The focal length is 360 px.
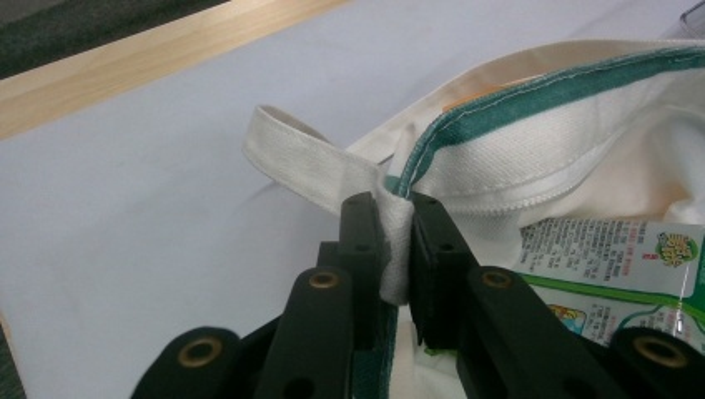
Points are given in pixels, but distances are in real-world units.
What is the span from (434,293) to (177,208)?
0.709ft

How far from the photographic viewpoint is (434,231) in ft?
0.278

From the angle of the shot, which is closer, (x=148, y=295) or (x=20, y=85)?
(x=148, y=295)

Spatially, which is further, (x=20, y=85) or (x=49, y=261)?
(x=20, y=85)

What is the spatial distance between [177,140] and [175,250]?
8.2cm

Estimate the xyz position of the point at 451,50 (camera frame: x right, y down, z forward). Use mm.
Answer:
(88, -133, 321)

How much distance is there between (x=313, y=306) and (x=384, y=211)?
38 millimetres

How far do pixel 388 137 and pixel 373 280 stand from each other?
20.5cm

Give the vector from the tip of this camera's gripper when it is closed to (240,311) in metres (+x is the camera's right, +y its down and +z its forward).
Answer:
(-0.080, 0.063, 0.112)

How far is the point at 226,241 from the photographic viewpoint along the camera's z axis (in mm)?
240

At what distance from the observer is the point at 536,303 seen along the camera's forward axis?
0.065 metres

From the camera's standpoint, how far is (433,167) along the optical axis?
0.473 ft

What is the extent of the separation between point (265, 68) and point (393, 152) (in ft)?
0.411

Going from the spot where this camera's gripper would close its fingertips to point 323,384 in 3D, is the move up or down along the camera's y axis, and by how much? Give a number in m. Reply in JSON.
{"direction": "down", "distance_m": 0.018}

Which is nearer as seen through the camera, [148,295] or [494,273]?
[494,273]

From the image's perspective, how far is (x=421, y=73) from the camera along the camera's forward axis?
308mm

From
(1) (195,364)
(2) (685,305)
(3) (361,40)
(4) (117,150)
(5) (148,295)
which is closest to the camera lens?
(1) (195,364)

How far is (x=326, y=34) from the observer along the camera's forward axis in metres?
0.312

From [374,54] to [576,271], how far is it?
0.226 metres

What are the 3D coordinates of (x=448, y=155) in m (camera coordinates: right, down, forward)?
(0.037, -0.017, 0.142)

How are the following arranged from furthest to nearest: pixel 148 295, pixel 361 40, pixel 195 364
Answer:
pixel 361 40, pixel 148 295, pixel 195 364

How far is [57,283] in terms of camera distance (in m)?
0.220

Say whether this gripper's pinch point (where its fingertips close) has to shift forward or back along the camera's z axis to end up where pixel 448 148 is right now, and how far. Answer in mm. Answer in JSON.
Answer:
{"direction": "forward", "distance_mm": 27}

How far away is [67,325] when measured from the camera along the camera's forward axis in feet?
0.698

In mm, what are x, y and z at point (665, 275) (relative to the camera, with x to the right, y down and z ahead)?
(147, 35, 168)

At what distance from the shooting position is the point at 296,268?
0.239 m

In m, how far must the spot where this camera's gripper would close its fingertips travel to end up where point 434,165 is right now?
0.044
